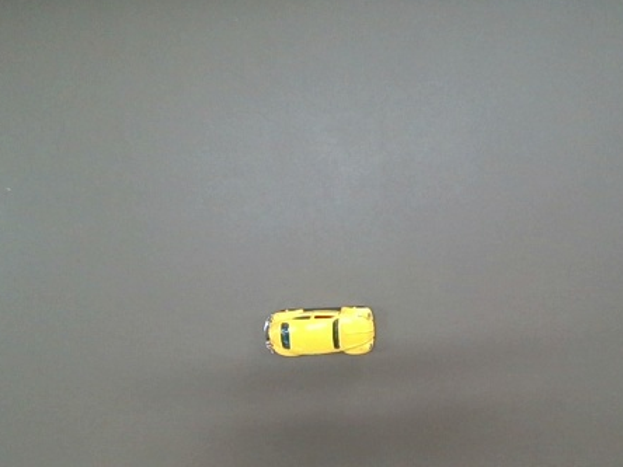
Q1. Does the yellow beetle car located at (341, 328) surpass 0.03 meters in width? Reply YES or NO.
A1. YES.

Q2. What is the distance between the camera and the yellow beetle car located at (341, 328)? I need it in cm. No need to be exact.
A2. 53 centimeters.

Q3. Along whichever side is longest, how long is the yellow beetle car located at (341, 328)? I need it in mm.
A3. 109 millimeters.

